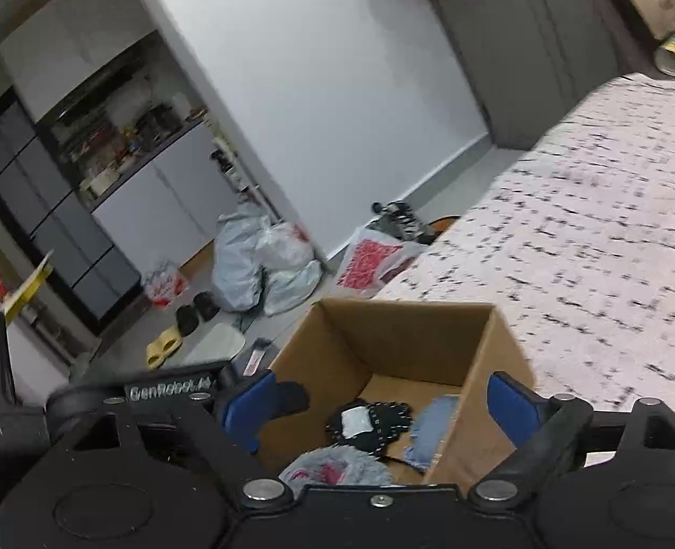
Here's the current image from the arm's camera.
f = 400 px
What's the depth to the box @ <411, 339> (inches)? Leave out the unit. 10.5
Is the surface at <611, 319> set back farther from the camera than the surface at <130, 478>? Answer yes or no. yes
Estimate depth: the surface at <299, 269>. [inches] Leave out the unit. 54.3
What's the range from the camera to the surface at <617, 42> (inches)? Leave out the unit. 20.3
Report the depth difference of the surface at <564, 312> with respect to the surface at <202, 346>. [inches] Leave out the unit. -50.9
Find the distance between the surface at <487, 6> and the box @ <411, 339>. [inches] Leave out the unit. 53.6
